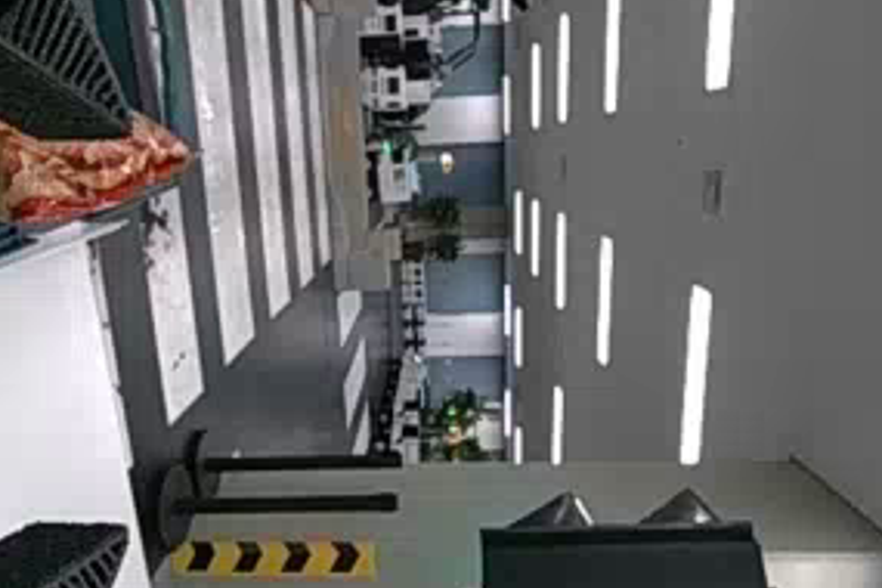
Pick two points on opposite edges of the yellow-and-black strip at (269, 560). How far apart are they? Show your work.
Actual span ≈ 78.2 cm
Edges: (174, 560), (376, 560)
Span in the image = 376 − 174 = 202 px
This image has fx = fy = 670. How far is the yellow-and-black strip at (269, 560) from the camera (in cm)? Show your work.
Depth = focal length × actual span / span in the image = 670 × 78.2 / 202 = 259.4 cm
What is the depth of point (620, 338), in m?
6.032
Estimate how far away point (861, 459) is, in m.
2.602
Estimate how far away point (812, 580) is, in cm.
239.3
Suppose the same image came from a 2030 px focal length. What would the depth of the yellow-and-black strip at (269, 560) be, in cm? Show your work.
Depth = focal length × actual span / span in the image = 2030 × 78.2 / 202 = 785.9 cm
